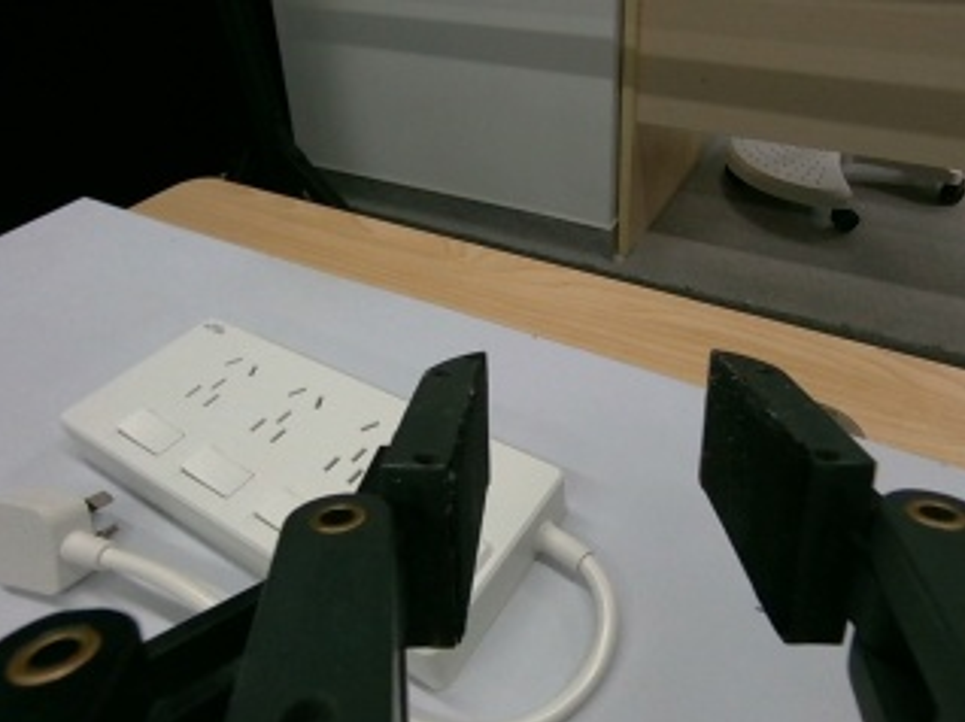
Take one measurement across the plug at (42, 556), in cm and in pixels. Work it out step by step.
Physical span ≈ 3.8 cm
Endpoints: (41, 593), (45, 493)
Apparent span = √((45 - 41)² + (593 - 493)²) = 100 px
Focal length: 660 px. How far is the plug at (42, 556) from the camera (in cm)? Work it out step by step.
Depth = focal length × physical span / apparent span = 660 × 3.8 / 100 = 25.1 cm
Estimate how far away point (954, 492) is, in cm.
26.8
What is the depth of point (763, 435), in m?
0.083
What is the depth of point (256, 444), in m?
0.271
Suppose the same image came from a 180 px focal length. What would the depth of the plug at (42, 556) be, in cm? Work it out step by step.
Depth = focal length × physical span / apparent span = 180 × 3.8 / 100 = 6.8 cm
